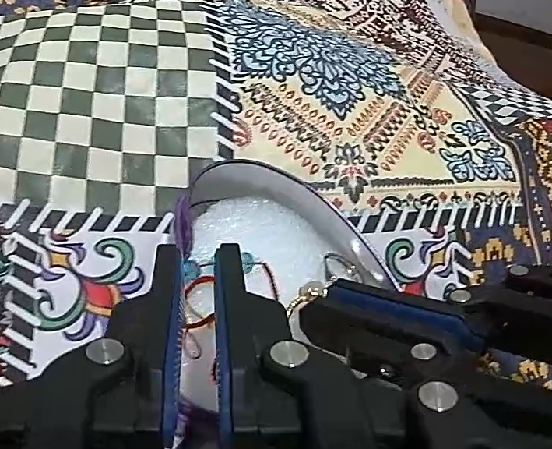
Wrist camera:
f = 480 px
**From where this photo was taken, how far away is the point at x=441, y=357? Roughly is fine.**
around 12 cm

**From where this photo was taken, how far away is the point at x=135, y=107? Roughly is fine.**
around 21 cm

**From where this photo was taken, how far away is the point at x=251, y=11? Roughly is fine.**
around 27 cm

